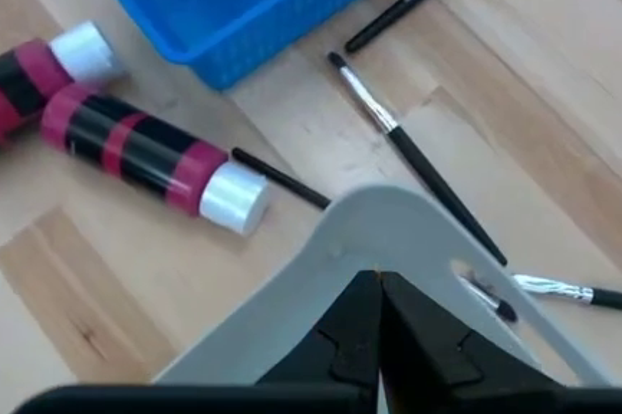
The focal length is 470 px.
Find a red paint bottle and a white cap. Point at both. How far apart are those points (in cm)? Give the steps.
Red paint bottle: pixel (96, 128), depth ≈ 19.6 cm
White cap: pixel (234, 200), depth ≈ 19.5 cm
Offset across the image ≈ 6.6 cm
Depth offset = 19.6 − 19.5 = 0.1 cm
Distance = √(offset across the image² + depth offset²) = √(6.6² + 0.1²) = 6.6 cm
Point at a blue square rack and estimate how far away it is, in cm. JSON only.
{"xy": [224, 5], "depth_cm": 24.6}
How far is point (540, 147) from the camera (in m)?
0.236
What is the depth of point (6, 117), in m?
0.203
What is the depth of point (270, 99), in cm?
23.6
